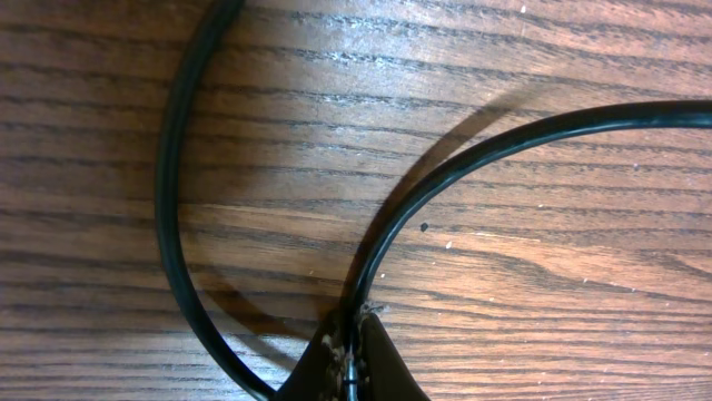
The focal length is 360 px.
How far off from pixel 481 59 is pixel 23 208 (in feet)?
0.327

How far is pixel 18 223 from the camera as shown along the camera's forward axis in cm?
7.0

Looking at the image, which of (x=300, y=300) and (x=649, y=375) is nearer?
(x=300, y=300)

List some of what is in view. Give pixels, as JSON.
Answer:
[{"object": "cable", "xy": [446, 183]}]

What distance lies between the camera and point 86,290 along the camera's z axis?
3.04 inches

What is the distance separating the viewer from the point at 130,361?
0.281 feet

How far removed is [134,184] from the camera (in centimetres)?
7.3

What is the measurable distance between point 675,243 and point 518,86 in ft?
0.291

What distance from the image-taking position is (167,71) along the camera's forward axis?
67mm

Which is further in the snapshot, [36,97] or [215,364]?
[215,364]

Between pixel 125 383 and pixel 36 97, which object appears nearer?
pixel 36 97

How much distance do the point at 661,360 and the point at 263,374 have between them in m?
0.157

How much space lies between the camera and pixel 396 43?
7.7 cm

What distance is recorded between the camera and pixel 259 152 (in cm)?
7.7

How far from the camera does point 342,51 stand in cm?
7.4

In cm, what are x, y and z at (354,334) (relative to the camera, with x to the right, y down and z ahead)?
(-0.1, 3.4, 9.3)

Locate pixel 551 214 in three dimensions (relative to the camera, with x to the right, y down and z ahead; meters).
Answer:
(0.056, 0.004, 0.104)

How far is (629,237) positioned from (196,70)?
0.132 metres
